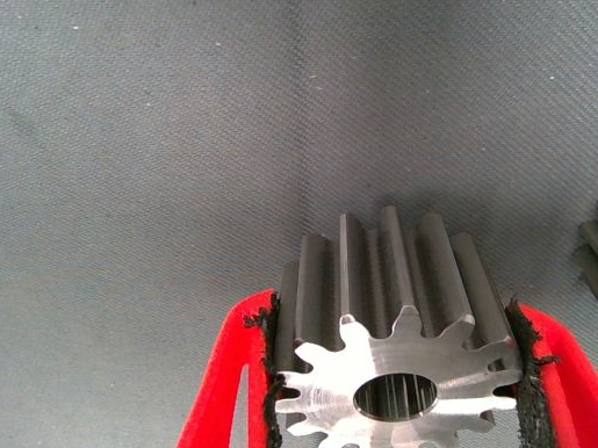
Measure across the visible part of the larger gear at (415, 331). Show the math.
True size ≈ 4.2 cm
Edge pixels: (277, 335), (509, 329)
Size in pixels = √((509 - 277)² + (335 - 329)²) = 232 px
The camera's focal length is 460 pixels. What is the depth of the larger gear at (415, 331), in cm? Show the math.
Depth = focal length × true size / size in pixels = 460 × 4.2 / 232 = 8.3 cm
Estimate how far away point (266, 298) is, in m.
0.088
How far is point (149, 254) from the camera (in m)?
0.118
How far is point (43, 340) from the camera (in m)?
0.136
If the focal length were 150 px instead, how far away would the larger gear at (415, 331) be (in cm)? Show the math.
Depth = focal length × true size / size in pixels = 150 × 4.2 / 232 = 2.7 cm
